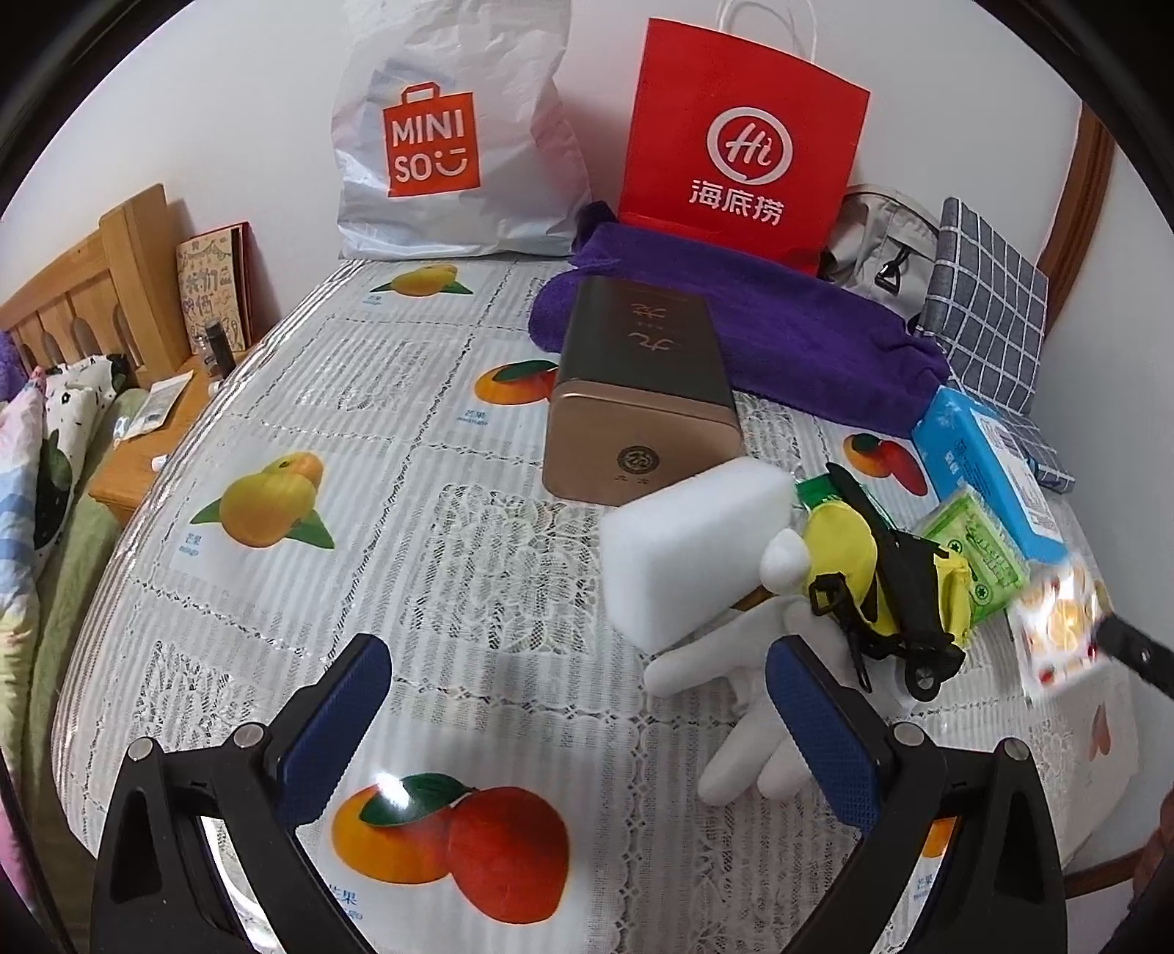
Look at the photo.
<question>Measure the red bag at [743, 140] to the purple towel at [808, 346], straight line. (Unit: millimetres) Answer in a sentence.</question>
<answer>In the real scene, the red bag at [743, 140] and the purple towel at [808, 346] are separated by 213 millimetres, point to point.</answer>
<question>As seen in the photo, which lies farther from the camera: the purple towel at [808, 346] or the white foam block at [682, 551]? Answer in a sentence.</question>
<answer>Of the pair the purple towel at [808, 346] and the white foam block at [682, 551], the one farther out is the purple towel.</answer>
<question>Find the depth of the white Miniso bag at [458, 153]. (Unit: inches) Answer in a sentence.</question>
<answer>The white Miniso bag at [458, 153] sits 10.5 inches from the camera.</answer>
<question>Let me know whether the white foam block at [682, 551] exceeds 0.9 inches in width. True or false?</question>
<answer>True.</answer>
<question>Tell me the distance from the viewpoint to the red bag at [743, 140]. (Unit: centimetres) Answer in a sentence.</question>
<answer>The red bag at [743, 140] sits 29.6 centimetres from the camera.</answer>
